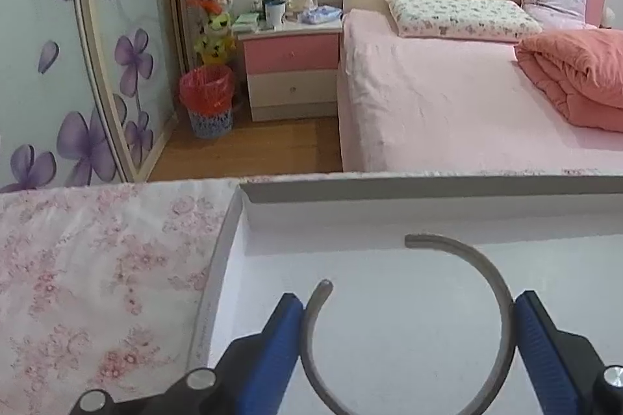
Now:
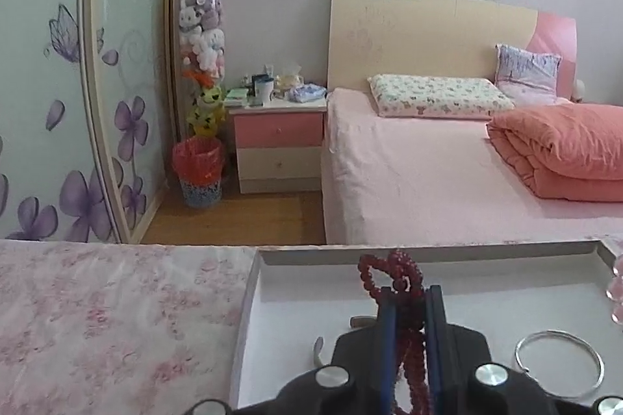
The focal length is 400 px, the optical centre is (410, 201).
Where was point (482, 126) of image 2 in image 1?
[509, 48]
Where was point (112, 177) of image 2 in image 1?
[114, 115]
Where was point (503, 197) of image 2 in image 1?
[535, 122]
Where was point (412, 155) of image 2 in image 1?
[435, 76]
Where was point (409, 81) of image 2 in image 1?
[430, 1]
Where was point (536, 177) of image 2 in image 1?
[569, 103]
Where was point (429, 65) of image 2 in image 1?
out of view
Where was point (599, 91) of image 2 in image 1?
out of view
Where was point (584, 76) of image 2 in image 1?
[614, 5]
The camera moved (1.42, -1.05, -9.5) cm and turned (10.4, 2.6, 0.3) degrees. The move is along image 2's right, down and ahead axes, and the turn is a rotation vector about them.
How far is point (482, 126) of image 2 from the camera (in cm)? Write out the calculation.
Same point in image 1: (509, 48)
Lens distortion: too large to triangulate
Depth ≈ 174.7 cm
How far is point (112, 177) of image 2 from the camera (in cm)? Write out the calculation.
Same point in image 1: (114, 115)
Lens distortion: too large to triangulate
Depth ≈ 119.6 cm
